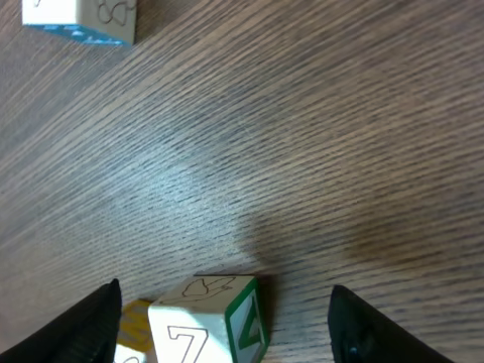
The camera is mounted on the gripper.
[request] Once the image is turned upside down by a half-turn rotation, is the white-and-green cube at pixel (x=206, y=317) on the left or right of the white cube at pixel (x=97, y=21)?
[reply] Left
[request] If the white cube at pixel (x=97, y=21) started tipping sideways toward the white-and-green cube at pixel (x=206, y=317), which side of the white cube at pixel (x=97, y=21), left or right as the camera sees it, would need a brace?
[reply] Right
